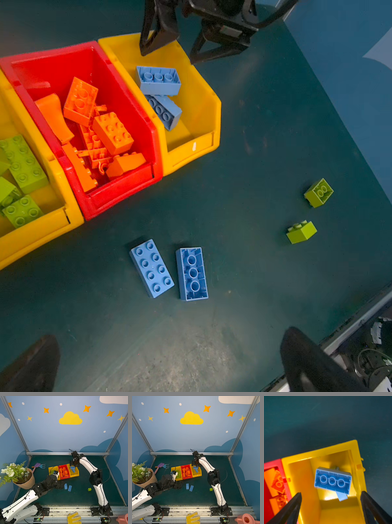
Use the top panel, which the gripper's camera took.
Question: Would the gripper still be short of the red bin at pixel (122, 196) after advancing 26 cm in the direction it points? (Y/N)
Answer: N

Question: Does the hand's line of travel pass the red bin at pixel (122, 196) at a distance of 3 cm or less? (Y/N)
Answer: N

